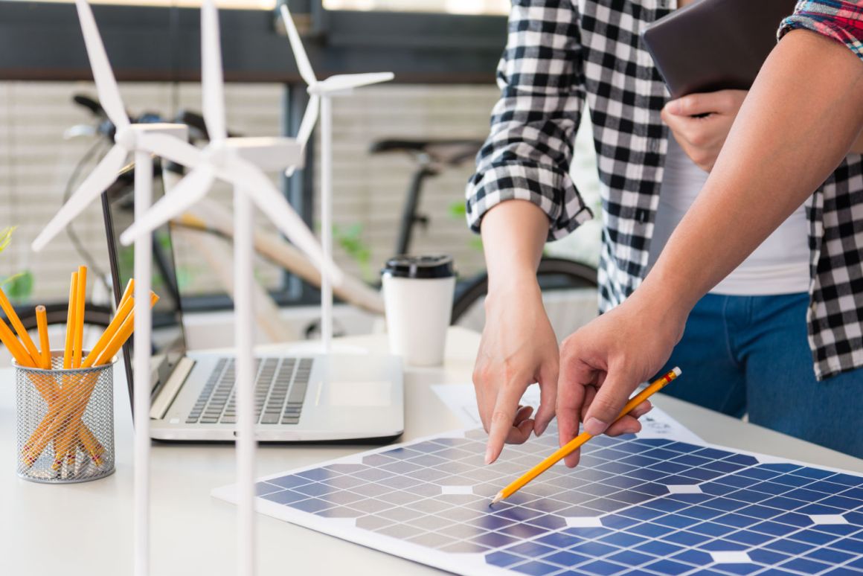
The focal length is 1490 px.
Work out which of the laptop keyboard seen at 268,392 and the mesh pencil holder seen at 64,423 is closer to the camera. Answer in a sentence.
It looks like the mesh pencil holder is nearer.
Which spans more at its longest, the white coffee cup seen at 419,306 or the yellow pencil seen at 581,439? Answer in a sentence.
It'd be the yellow pencil.
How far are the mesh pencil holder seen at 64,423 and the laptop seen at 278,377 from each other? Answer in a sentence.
That's roughly 0.30 meters.
